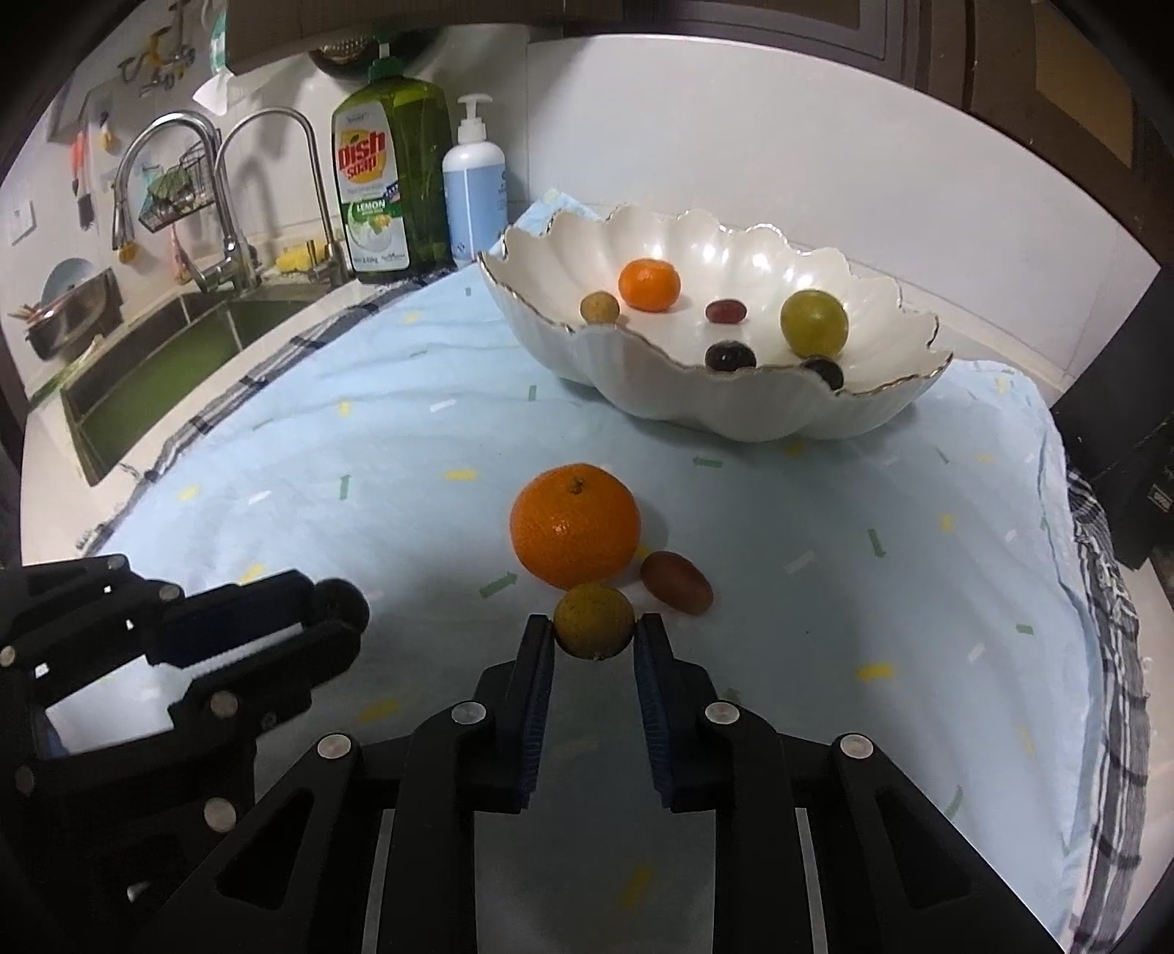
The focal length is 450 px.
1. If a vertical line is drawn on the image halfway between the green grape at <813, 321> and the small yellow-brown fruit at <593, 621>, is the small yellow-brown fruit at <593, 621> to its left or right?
Left
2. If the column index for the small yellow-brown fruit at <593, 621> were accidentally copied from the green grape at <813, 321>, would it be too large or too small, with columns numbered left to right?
Too large
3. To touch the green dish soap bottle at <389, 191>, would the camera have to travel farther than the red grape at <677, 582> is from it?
Yes
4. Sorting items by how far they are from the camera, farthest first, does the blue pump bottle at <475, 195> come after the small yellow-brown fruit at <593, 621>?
No
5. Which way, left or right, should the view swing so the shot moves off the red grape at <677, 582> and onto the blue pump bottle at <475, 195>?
Left
